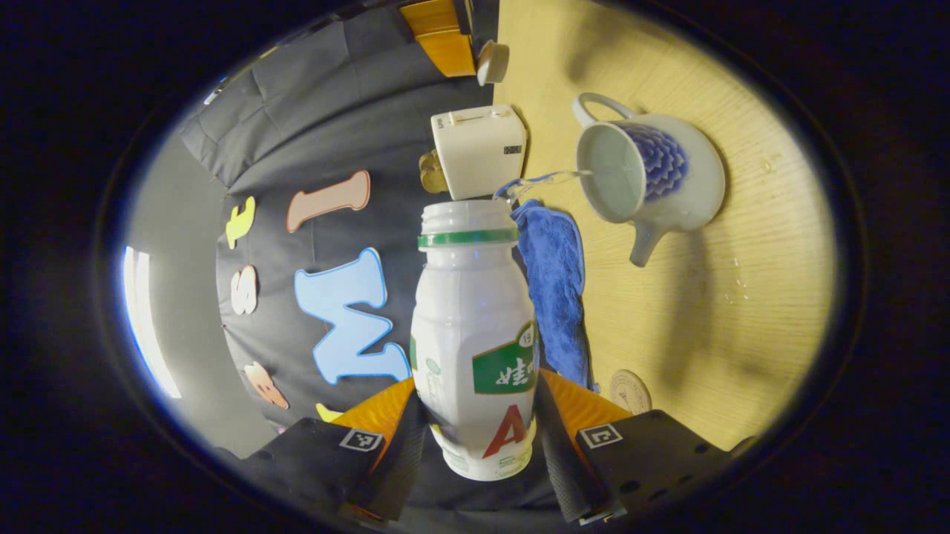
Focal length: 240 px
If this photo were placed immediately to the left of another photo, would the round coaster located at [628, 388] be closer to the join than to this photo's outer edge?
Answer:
yes
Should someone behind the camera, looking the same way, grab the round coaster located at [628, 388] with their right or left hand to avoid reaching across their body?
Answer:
right
